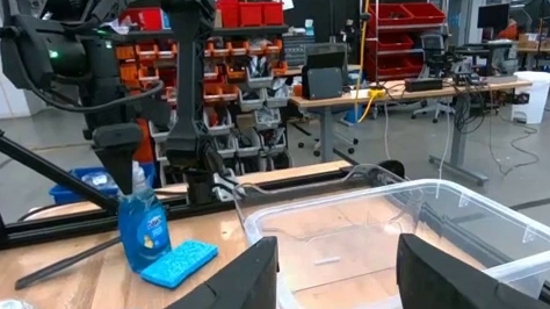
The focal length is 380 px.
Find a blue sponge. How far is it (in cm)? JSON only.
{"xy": [192, 254], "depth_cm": 57.6}
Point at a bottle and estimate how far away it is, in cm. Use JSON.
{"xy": [142, 220], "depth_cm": 53.1}
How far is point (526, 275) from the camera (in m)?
0.29
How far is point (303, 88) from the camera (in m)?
2.43
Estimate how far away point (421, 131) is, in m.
4.25
